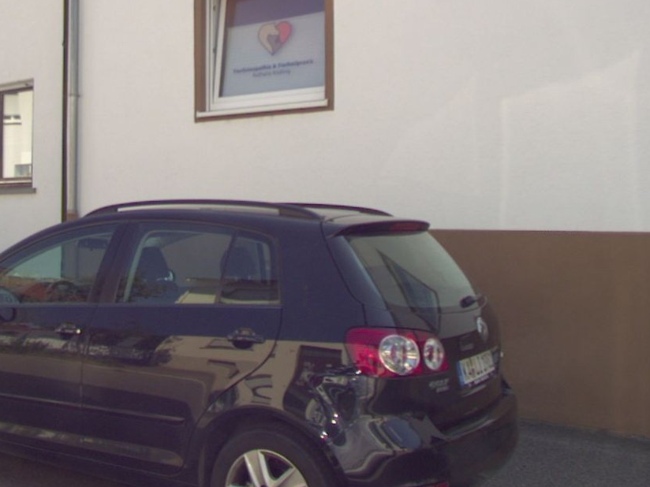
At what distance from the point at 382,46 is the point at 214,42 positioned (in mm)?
1755

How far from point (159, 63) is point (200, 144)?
3.08ft

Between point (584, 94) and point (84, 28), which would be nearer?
point (584, 94)

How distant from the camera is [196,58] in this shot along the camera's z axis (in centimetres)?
728

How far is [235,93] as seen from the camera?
7.24 metres

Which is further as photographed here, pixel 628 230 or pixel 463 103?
pixel 463 103

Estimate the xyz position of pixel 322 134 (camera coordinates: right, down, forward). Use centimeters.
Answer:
(-4, -89, 668)

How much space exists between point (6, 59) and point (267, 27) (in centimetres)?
374

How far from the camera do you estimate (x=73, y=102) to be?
26.4ft

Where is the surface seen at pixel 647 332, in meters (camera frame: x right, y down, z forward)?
(2.01, 0.54, 5.62)

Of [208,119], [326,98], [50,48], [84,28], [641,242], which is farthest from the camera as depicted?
[50,48]

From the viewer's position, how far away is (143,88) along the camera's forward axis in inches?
298

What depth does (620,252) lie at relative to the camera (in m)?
5.66

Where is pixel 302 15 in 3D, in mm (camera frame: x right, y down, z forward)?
(-205, -1994, 7075)

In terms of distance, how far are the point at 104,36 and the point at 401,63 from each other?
10.7 ft

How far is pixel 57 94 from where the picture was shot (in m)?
8.50

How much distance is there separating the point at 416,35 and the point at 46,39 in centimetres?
460

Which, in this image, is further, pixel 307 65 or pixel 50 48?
pixel 50 48

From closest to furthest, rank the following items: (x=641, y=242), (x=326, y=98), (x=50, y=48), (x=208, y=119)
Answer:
(x=641, y=242), (x=326, y=98), (x=208, y=119), (x=50, y=48)

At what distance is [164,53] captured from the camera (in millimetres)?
7443

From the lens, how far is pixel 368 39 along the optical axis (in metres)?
6.48

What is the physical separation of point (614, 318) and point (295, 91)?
301cm

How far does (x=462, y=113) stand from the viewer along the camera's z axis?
6.14 m
